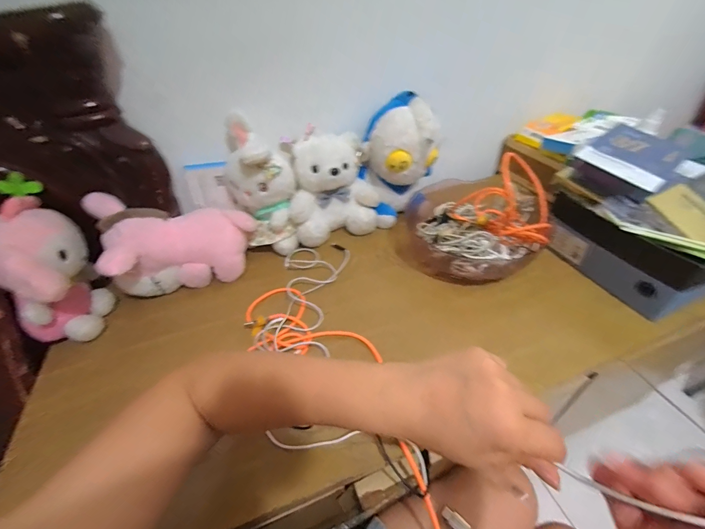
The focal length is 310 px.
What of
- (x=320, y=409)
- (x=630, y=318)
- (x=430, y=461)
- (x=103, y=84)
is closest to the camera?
(x=320, y=409)

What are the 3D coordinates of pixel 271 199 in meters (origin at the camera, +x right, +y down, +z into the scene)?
(-0.149, -0.120, 0.572)

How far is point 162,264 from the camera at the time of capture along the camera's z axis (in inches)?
20.37

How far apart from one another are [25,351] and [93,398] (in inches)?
5.58

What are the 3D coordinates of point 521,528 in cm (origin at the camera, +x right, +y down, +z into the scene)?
(23.5, 36.7, 43.3)

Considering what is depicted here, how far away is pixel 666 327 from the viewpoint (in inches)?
19.11

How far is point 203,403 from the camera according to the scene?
270 millimetres

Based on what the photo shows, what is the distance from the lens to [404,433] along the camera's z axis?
0.224 m

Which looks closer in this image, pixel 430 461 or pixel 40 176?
pixel 430 461

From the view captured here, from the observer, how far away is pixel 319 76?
81.0 centimetres

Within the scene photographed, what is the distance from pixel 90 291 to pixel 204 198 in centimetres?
24.7

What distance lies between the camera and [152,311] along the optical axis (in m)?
0.552

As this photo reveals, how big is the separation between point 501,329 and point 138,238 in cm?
60.3

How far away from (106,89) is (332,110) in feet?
1.821

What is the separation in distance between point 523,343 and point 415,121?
41.2 centimetres

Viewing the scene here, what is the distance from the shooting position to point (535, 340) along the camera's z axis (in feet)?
1.605

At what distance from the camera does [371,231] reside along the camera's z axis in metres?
0.677

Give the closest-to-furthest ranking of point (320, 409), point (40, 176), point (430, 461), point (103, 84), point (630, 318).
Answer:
point (320, 409), point (430, 461), point (103, 84), point (630, 318), point (40, 176)

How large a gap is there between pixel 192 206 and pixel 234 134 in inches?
6.67

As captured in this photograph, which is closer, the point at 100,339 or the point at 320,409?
the point at 320,409

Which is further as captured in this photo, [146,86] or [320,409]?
[146,86]

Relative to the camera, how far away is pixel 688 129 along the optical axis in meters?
0.934

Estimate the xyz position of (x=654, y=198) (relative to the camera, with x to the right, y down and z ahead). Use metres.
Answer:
(0.446, -0.098, 0.460)
